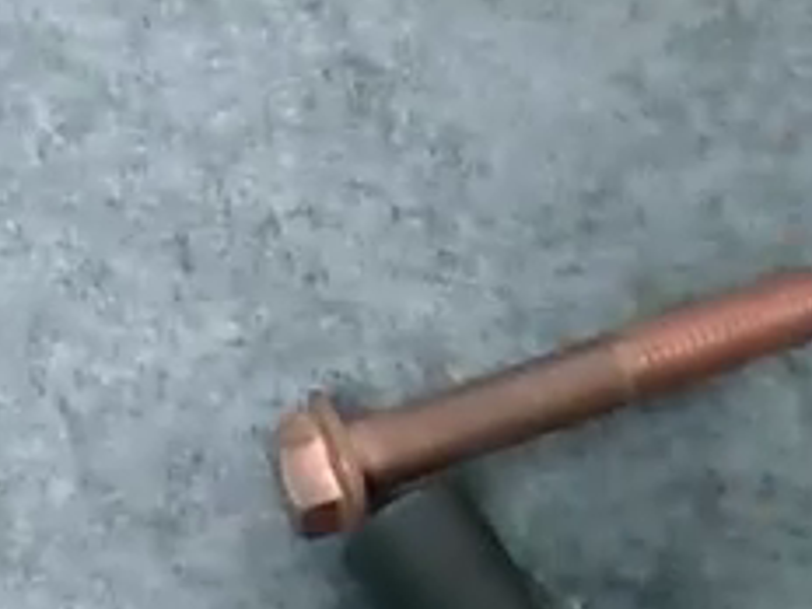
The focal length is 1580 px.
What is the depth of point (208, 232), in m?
0.229
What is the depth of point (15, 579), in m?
0.217
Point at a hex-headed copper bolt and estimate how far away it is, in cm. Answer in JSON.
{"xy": [341, 467], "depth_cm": 19.6}
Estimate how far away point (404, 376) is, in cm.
21.6
